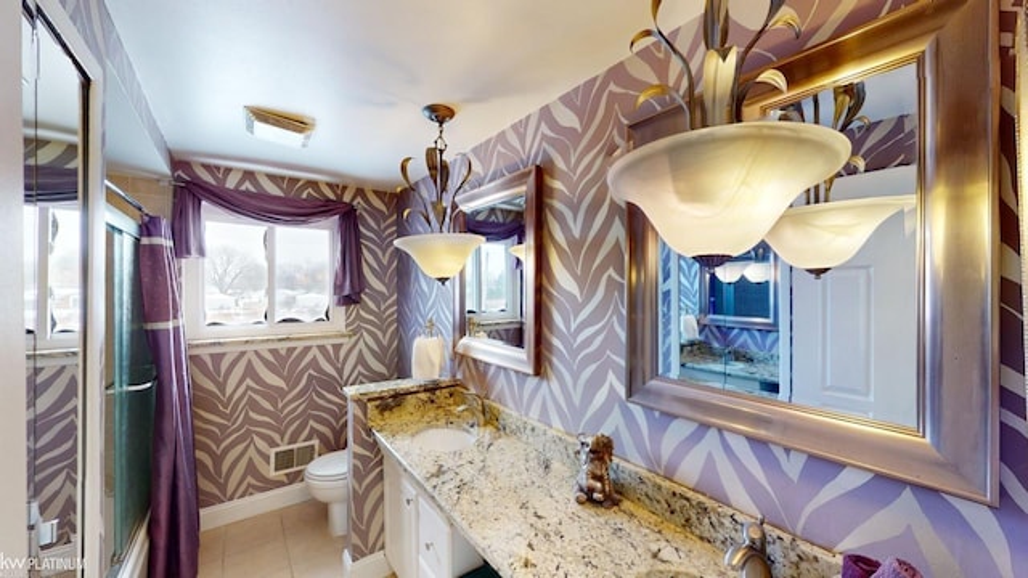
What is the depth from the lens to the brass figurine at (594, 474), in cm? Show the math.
Edge pixels: (599, 433), (599, 504)
Physical size parallel to the image plane ≈ 23.9 cm
Size in pixels = 504 - 433 = 71 px
Focal length ≈ 390 px
Distance = focal length · physical size / size in pixels = 390 · 23.9 / 71 = 131.3 cm
